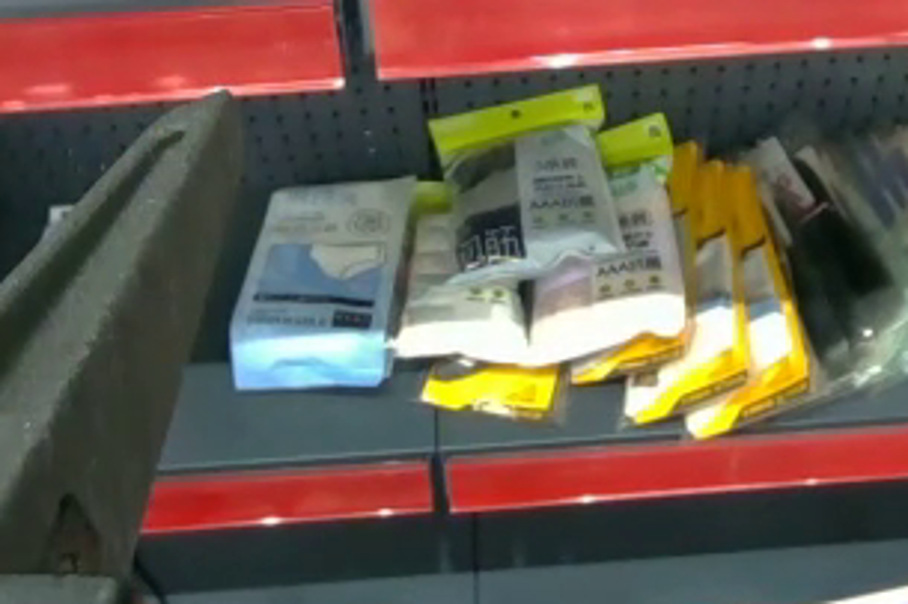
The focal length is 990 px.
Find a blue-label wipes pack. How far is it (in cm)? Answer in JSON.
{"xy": [328, 260], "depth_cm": 79.5}
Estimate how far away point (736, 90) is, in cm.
89.0
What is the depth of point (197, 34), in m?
0.41
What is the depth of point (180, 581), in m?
1.05
